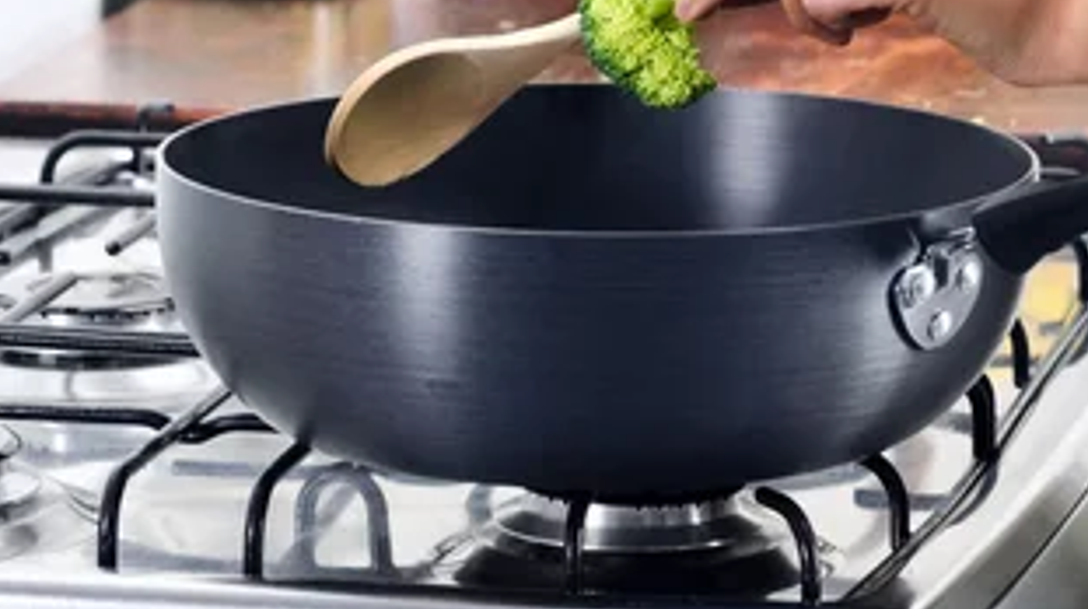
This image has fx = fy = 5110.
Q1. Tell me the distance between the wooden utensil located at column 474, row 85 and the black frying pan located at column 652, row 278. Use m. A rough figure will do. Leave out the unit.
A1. 0.2

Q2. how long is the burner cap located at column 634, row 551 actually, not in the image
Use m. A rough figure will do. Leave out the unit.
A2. 0.1

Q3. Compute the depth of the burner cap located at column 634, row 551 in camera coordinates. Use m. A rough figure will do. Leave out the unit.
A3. 1.6

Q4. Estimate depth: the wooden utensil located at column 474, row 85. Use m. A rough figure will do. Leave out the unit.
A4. 1.7

